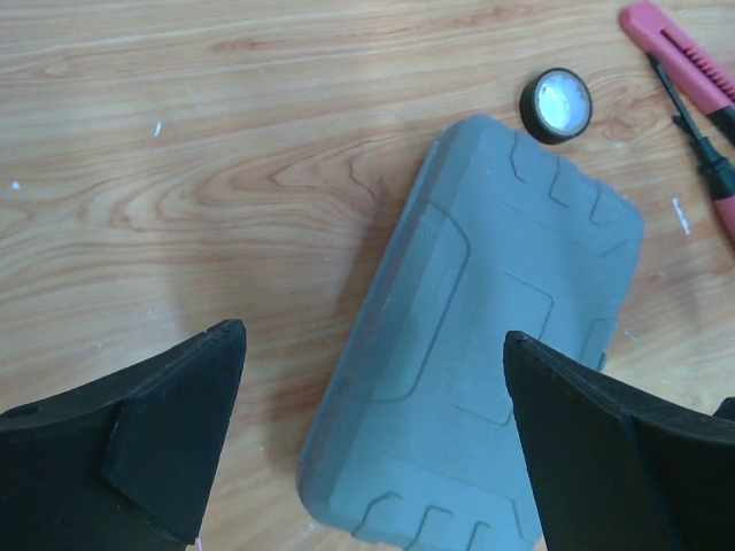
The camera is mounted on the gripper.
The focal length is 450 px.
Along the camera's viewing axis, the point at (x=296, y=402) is 227 millimetres out.
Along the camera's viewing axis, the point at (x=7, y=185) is 194 millimetres out.
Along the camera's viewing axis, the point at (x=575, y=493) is 93 millimetres out.
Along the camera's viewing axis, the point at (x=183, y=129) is 214 millimetres out.
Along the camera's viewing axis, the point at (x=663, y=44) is 282 millimetres out.
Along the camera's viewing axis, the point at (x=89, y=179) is 203 millimetres out.
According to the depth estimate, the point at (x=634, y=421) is 74 millimetres from the camera.
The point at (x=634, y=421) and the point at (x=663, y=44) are 305 millimetres apart.
